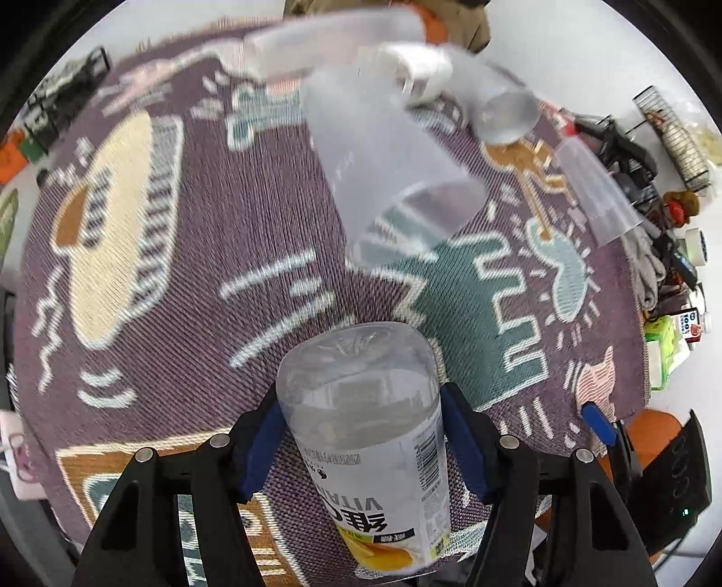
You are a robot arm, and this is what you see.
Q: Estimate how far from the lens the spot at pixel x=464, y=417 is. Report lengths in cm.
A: About 9 cm
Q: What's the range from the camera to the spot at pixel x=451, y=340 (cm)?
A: About 19 cm
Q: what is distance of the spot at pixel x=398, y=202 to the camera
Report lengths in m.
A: About 0.11 m
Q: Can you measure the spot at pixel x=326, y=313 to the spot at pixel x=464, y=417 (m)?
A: About 0.10 m
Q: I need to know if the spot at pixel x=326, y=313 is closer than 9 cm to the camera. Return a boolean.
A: False
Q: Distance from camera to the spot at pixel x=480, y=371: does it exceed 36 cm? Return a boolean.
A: False
